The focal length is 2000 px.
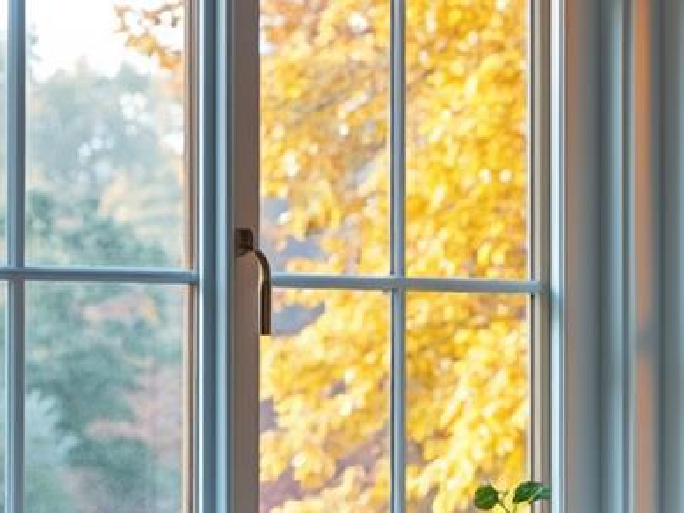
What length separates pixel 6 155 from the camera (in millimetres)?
3654

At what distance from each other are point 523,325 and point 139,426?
91 centimetres

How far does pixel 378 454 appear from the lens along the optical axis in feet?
13.2

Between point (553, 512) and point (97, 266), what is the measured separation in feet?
3.75

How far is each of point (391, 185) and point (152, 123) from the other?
1.76 feet

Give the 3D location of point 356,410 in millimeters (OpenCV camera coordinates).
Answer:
(28, 308, 3995)

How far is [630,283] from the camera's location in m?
4.20

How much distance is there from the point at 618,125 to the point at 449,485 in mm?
843

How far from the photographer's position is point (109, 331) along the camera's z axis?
12.3ft

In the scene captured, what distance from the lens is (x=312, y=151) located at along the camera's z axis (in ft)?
13.0

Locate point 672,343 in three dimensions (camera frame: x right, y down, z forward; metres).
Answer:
(0.69, 0.18, 4.18)

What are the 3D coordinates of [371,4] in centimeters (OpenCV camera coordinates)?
(6, -51, 406)

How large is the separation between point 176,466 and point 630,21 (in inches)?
53.3

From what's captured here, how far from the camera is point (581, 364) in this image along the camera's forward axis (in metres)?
4.23

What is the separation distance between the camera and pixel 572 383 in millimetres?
4217

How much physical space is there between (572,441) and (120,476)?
1.02m

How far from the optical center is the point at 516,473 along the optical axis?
419 cm

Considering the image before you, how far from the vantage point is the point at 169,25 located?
3844mm
